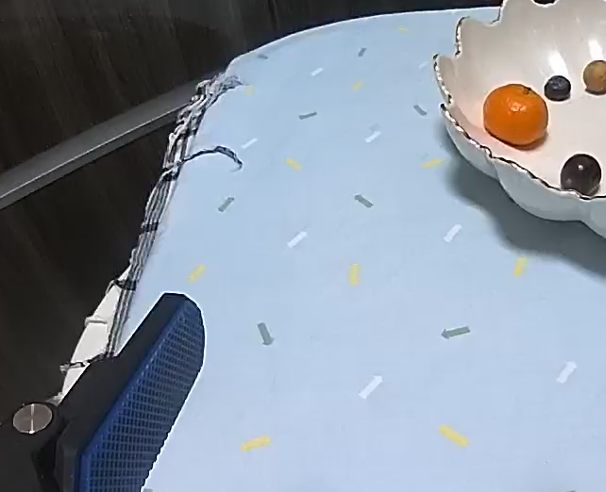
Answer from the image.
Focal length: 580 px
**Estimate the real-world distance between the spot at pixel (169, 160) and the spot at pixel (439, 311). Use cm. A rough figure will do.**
About 25 centimeters, straight-line.

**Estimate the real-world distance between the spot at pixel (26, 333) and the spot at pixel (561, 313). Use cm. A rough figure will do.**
About 66 centimeters, straight-line.

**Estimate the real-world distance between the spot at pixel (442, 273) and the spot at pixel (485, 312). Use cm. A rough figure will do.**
About 4 centimeters, straight-line.

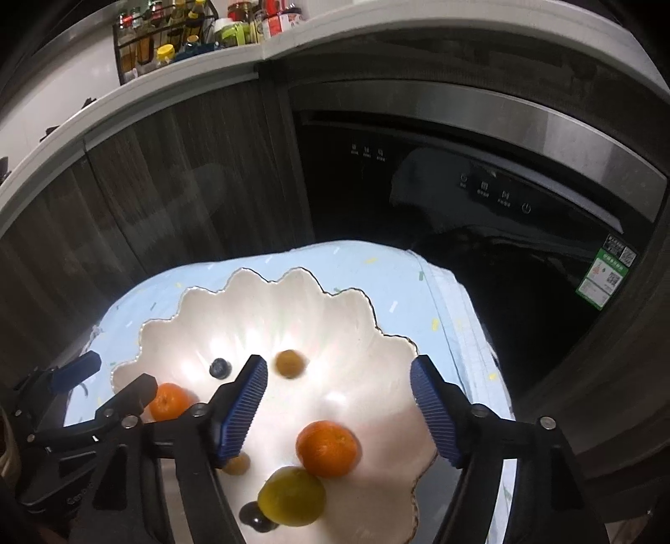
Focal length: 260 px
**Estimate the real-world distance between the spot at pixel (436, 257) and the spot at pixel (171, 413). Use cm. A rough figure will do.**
About 40 centimeters, straight-line.

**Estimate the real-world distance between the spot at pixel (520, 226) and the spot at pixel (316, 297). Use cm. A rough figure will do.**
About 24 centimeters, straight-line.

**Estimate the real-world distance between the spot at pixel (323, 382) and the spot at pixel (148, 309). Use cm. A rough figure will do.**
About 30 centimeters, straight-line.

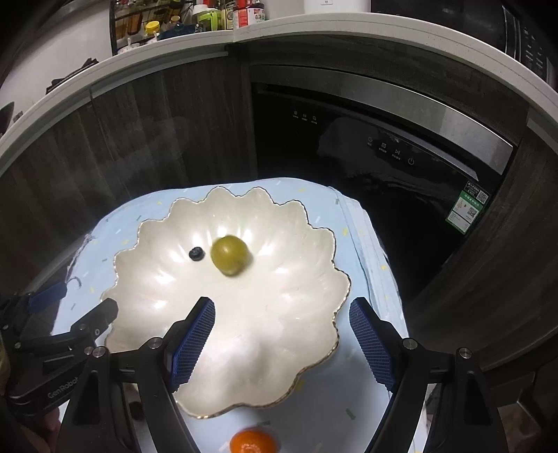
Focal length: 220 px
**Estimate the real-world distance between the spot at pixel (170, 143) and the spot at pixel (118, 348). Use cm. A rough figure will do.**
About 50 centimeters, straight-line.

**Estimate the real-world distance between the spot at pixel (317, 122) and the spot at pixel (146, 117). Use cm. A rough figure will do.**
About 40 centimeters, straight-line.

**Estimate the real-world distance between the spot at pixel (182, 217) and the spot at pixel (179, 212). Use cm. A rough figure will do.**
About 1 centimeter, straight-line.

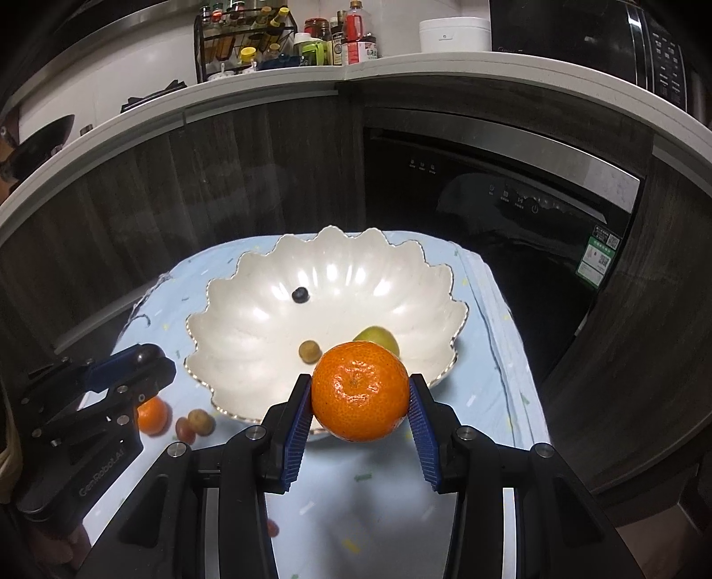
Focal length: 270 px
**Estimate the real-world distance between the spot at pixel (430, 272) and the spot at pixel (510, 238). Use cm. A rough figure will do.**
About 22 centimeters, straight-line.

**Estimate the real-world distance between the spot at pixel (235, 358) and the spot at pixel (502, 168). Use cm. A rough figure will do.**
About 46 centimeters, straight-line.

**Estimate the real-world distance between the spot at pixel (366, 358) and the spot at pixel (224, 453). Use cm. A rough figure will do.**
About 6 centimeters, straight-line.

